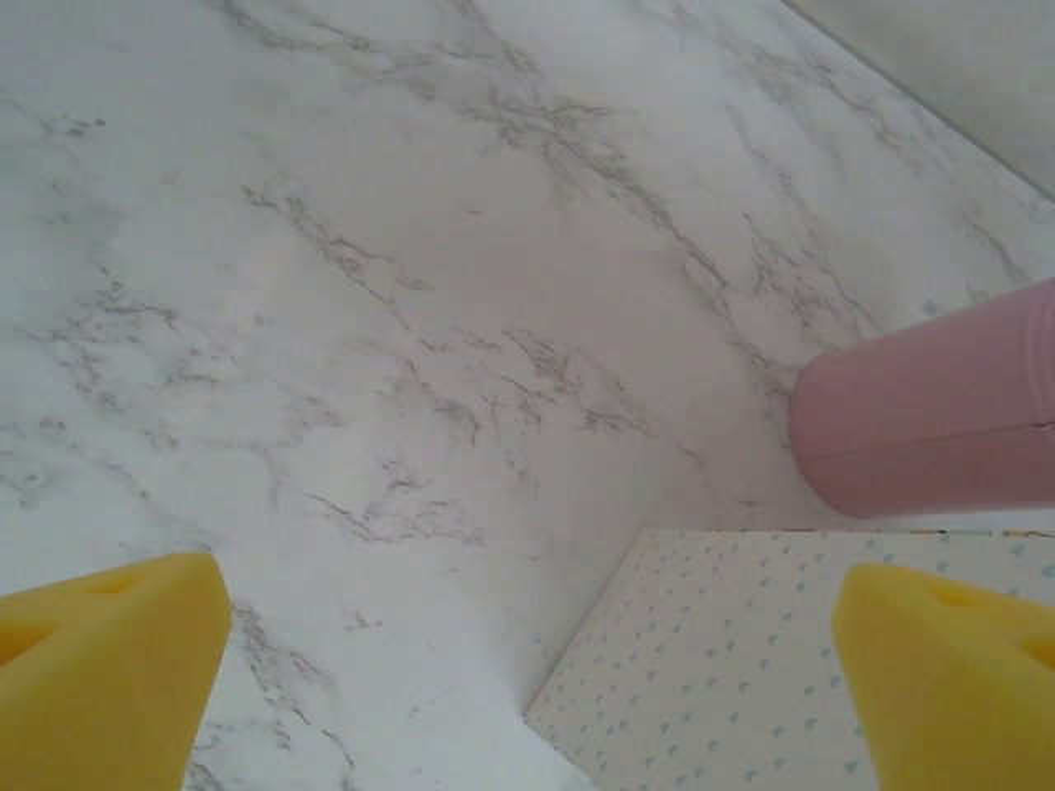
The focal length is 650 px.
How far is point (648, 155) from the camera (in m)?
0.387
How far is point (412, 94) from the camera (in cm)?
34.0
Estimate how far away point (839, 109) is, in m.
0.458
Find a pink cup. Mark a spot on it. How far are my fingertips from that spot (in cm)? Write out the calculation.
Where the fingertips would meet: at (531, 595), depth ~ 9.5 cm
Pink cup: at (928, 419), depth ~ 30.0 cm
Ahead = object depth - fingertip depth = 30.0 - 9.5 = 20.5 cm
Right of the fingertips ~ 18.9 cm
Down from the fingertips ~ -1.8 cm
Distance = sqrt(ahead**2 + right**2 + down**2) = sqrt(20.5**2 + 18.9**2 + (-1.8)**2) = 27.9 cm
